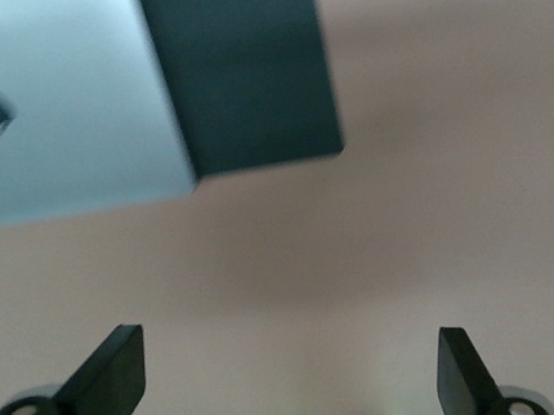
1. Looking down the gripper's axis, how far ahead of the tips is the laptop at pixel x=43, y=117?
28.2 cm forward.
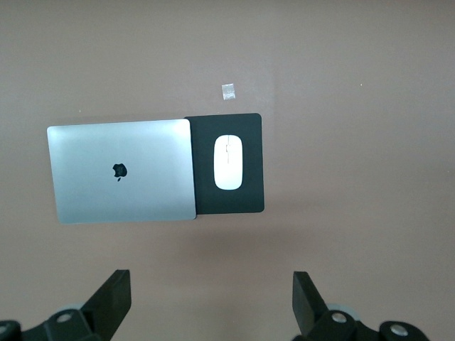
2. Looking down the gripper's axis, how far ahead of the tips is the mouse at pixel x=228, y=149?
41.2 cm forward.
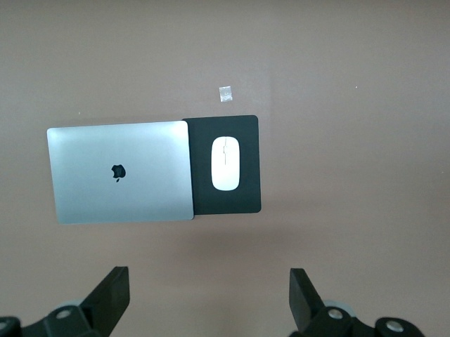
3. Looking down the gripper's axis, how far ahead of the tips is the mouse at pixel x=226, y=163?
41.4 cm forward.
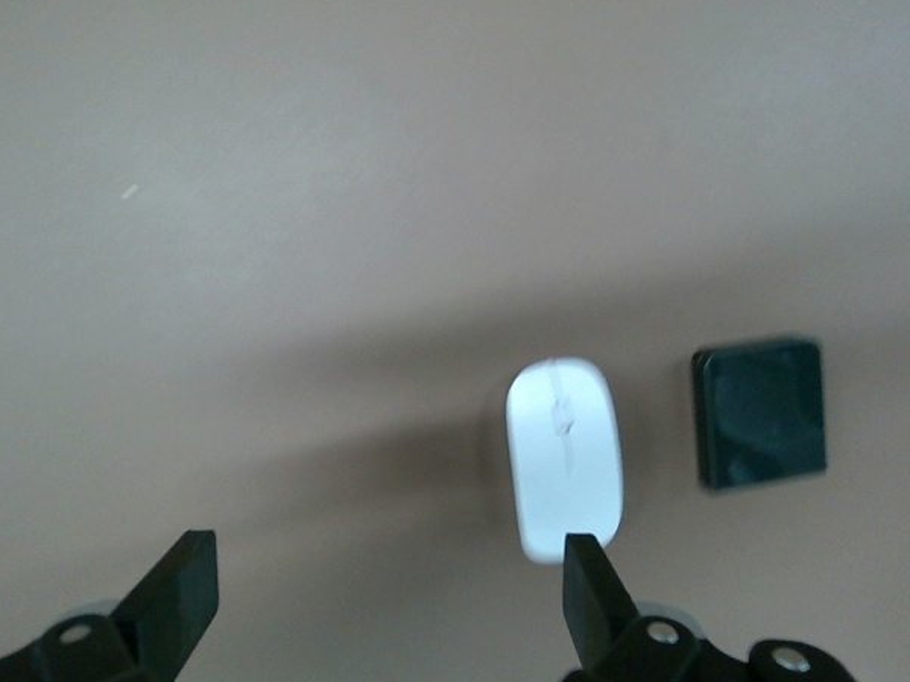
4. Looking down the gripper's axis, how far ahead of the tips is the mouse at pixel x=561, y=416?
14.8 cm forward.
